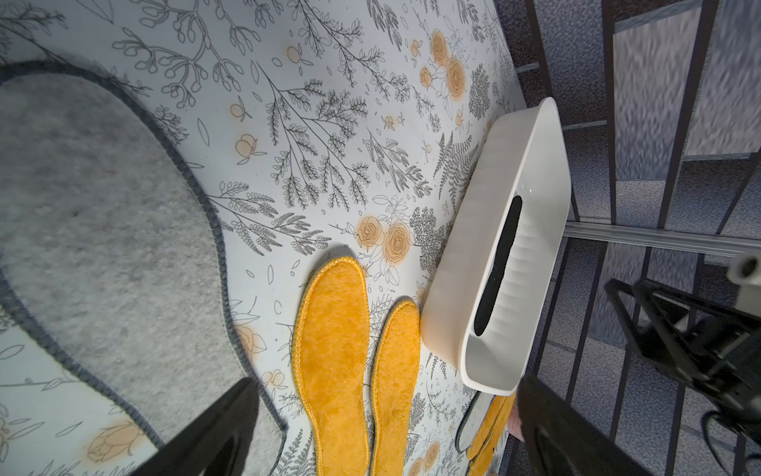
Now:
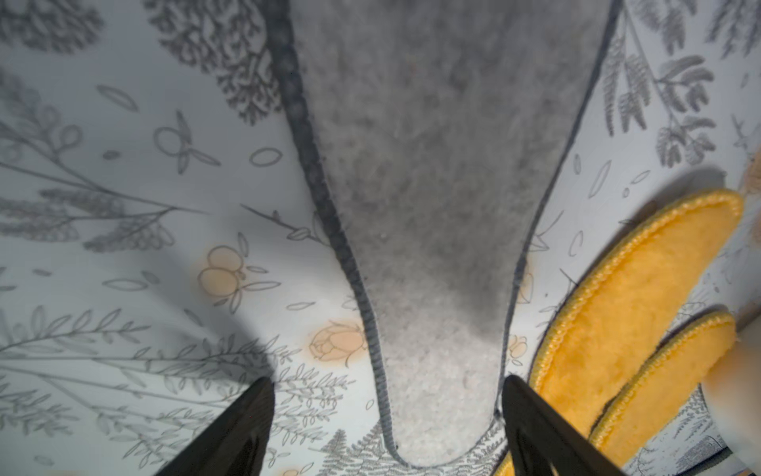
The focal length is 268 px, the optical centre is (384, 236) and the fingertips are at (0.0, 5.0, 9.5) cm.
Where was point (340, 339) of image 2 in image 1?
[116, 437]
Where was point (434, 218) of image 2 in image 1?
[153, 338]
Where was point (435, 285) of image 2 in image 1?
[174, 371]
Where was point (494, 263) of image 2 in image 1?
[212, 343]
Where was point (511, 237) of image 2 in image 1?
[215, 326]
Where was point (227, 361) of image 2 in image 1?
out of view
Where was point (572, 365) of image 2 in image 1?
[313, 371]
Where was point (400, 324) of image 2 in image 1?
[160, 404]
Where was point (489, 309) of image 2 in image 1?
[225, 367]
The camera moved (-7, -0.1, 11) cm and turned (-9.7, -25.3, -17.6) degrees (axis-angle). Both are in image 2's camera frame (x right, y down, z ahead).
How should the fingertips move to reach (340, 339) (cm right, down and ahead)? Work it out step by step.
In image 1: (116, 437)
Lens distortion: small
Corrected for the turn = (116, 437) rotated by (9.7, 25.3, 17.6) degrees = (272, 288)
Parallax in x = 272 − 340 = -68 px
Pixels from centre = 272 − 384 = -112 px
Depth = (focal length × move right − pixels from centre × move ahead) ÷ parallax = (268 × (-7) − (-112) × 11) ÷ (-68) = (-1876 − (-1232)) ÷ (-68) = -644 ÷ (-68) = 9.5 cm
Right of the camera ≈ -1.6 cm
Down from the camera ≈ 3.4 cm
From the fingertips = (right, down, depth) − fingertips = (-1.6, 3.4, 9.5) − (0.0, 5.0, 9.5) = (-1.6, -1.6, 0.0) cm
Would closing now pinch that exact spot? maybe
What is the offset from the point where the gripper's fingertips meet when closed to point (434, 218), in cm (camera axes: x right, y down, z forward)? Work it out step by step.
In image 1: (153, 338)
Lens distortion: small
Corrected for the turn = (153, 338) rotated by (9.7, 25.3, 17.6) degrees = (304, 232)
Parallax in x = 304 − 434 = -130 px
Pixels from centre = 304 − 384 = -80 px
Depth = (focal length × move right − pixels from centre × move ahead) ÷ parallax = (268 × (-7) − (-80) × 11) ÷ (-130) = (-1876 − (-880)) ÷ (-130) = -996 ÷ (-130) = 7.7 cm
Right of the camera = (x − centre x) × depth ÷ focal length = (434 − 384) × 7.7 ÷ 268 = 1.4 cm
Down from the camera = (y − centre y) × depth ÷ focal length = (218 − 236) × 7.7 ÷ 268 = -0.5 cm
From the fingertips = (right, down, depth) − fingertips = (1.4, -0.5, 7.7) − (0.0, 5.0, 9.5) = (1.4, -5.5, -1.8) cm
Would closing now pinch that exact spot? no
